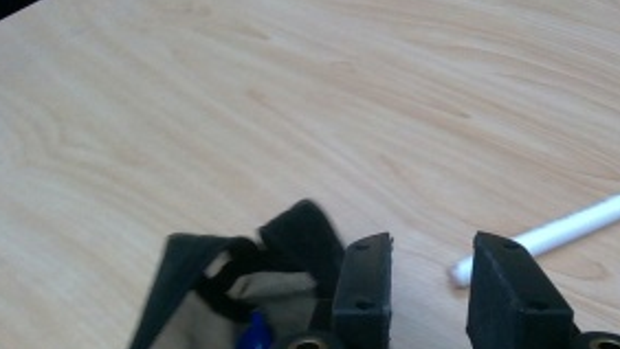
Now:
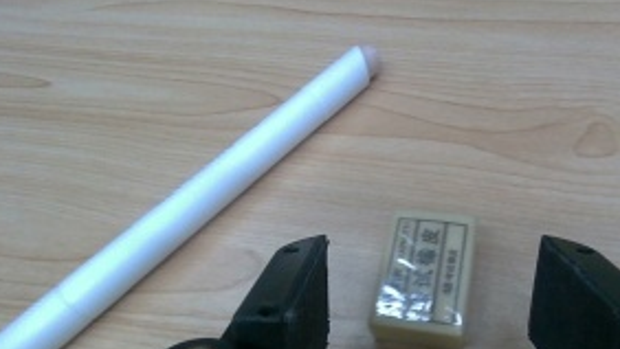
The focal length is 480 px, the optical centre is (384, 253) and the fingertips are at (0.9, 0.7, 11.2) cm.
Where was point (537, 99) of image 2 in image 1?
out of view
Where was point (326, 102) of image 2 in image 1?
out of view
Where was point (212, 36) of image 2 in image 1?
[578, 120]
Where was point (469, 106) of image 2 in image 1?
out of view
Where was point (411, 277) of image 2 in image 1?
out of view
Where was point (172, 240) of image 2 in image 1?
[553, 243]
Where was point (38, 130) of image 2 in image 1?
[463, 144]
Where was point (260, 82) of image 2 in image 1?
[610, 162]
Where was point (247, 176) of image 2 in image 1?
[602, 223]
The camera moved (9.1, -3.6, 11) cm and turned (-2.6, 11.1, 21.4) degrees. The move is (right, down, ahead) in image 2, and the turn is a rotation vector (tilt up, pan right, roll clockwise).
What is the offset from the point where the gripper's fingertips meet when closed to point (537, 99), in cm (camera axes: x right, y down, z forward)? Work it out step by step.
Same point in image 1: out of view, so can't triangulate
Depth by eye ≈ 15.4 cm
Right of the camera = (x − centre x) × depth / focal length = (537 − 384) × 15.4 / 480 = 4.9 cm
Down from the camera = (y − centre y) × depth / focal length = (99 − 253) × 15.4 / 480 = -4.9 cm
Offset = (right, down, depth) − fingertips = (4.9, -4.9, 15.4) − (0.9, 0.7, 11.2) = (4.0, -5.6, 4.2) cm
Would the fingertips close on that exact spot? no
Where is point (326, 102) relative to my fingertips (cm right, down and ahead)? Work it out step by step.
Same point in image 1: out of view, so can't triangulate
Depth by eye ≈ 15.3 cm
Right of the camera = (x − centre x) × depth / focal length = (326 − 384) × 15.3 / 480 = -1.8 cm
Down from the camera = (y − centre y) × depth / focal length = (102 − 253) × 15.3 / 480 = -4.8 cm
Offset = (right, down, depth) − fingertips = (-1.8, -4.8, 15.3) − (0.9, 0.7, 11.2) = (-2.7, -5.5, 4.1) cm
Would the fingertips close on that exact spot? no
